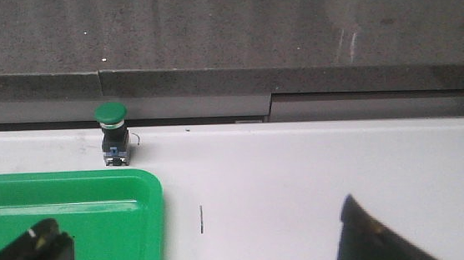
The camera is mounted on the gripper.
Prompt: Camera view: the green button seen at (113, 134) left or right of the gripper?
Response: Left

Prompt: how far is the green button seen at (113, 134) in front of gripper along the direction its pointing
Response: Roughly 360 mm

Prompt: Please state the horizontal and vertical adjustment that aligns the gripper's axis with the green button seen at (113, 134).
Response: Left: 103 mm; down: 103 mm

